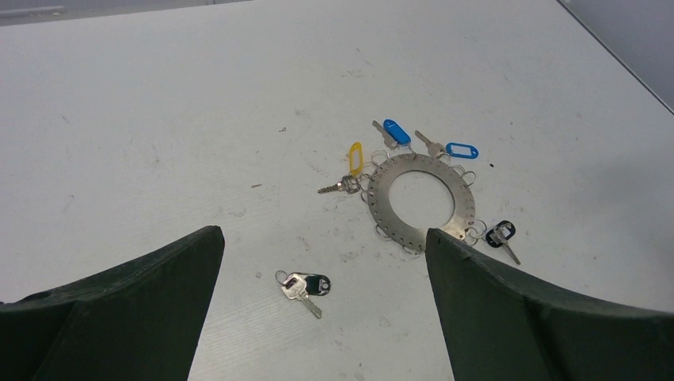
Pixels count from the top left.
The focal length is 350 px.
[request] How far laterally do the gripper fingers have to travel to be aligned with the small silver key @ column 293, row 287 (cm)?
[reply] Left 4.0cm
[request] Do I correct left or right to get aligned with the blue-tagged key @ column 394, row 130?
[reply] Right
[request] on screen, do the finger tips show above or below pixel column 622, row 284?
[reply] Above
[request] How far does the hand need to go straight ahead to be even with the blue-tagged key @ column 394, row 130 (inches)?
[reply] 11.7in
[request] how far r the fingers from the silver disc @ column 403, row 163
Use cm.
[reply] 33.4cm
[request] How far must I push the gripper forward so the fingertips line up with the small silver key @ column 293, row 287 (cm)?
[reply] 7.3cm
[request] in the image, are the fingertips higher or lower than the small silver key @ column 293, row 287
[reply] Higher
